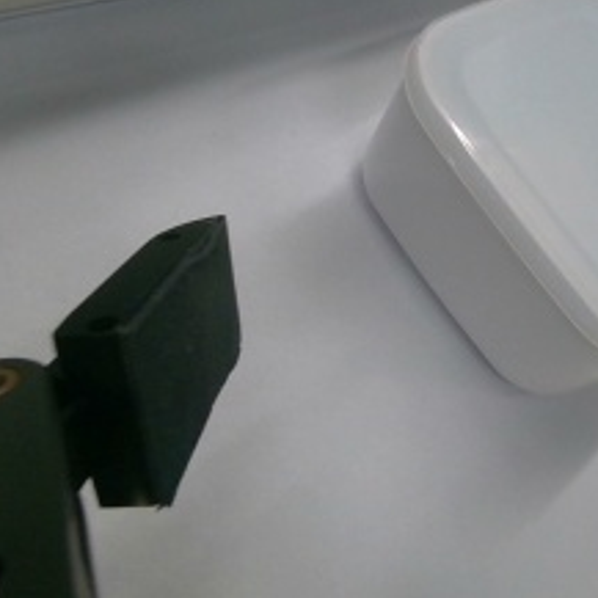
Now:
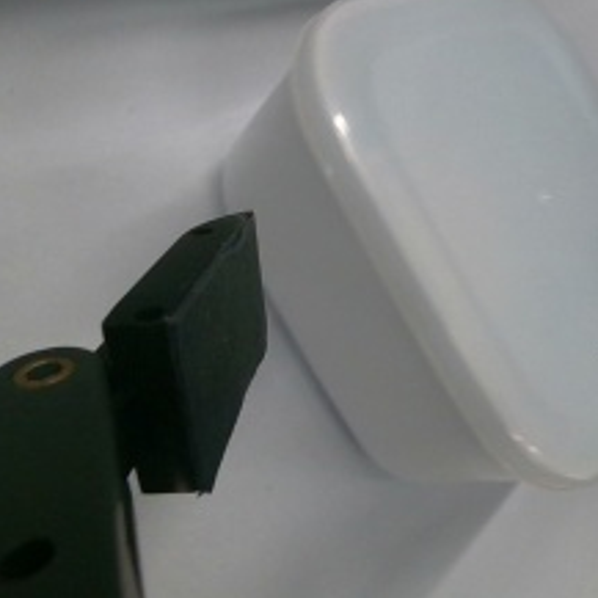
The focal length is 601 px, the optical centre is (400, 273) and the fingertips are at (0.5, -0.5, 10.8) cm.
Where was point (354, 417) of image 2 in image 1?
[483, 343]
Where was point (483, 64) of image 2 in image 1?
[557, 51]
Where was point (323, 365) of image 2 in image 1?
[453, 302]
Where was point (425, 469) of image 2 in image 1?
[549, 378]
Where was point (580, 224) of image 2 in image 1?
out of view
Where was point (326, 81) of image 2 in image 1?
[430, 84]
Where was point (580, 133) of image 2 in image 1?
out of view
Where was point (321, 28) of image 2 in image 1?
[421, 44]
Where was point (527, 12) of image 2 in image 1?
[594, 3]
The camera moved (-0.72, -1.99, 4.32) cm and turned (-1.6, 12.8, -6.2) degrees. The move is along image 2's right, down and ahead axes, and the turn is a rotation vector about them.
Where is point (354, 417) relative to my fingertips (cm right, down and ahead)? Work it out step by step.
Match in image 1: (483, 343)
Lens distortion: small
Without the rotation = (483, 343) rotated by (1.6, -12.8, 6.2) degrees = (341, 327)
Disparity in y = 327 − 417 = -90 px
Pixels from centre = 327 − 273 = 54 px
Depth = (focal length × move down − pixels from centre × move ahead) ÷ disparity = (601 × (-1.99) − 54 × 4.32) ÷ (-90) = (-1195.99 − 233.28) ÷ (-90) = -1429.27 ÷ (-90) = 15.9 cm
Right of the camera = (x − centre x) × depth ÷ focal length = (354 − 400) × 15.9 ÷ 601 = -1.2 cm
Down from the camera = (y − centre y) × depth ÷ focal length = (417 − 273) × 15.9 ÷ 601 = 3.8 cm
Offset = (right, down, depth) − fingertips = (-1.2, 3.8, 15.9) − (0.5, -0.5, 10.8) = (-1.7, 4.3, 5.1) cm
Between the fingers? no
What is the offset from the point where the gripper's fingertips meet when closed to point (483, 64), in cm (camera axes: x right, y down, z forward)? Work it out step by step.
Match in image 1: (557, 51)
Lens distortion: small
Without the rotation = (557, 51) rotated by (1.6, -12.8, 6.2) degrees = (443, 51)
Disparity in x = 443 − 483 = -40 px
Pixels from centre = 443 − 400 = 43 px
Depth = (focal length × move right − pixels from centre × move ahead) ÷ disparity = (601 × (-0.72) − 43 × 4.32) ÷ (-40) = (-432.72 − 185.76) ÷ (-40) = -618.48 ÷ (-40) = 15.5 cm
Right of the camera = (x − centre x) × depth ÷ focal length = (483 − 400) × 15.5 ÷ 601 = 2.1 cm
Down from the camera = (y − centre y) × depth ÷ focal length = (64 − 273) × 15.5 ÷ 601 = -5.4 cm
Offset = (right, down, depth) − fingertips = (2.1, -5.4, 15.5) − (0.5, -0.5, 10.8) = (1.6, -4.9, 4.7) cm
Between the fingers? no
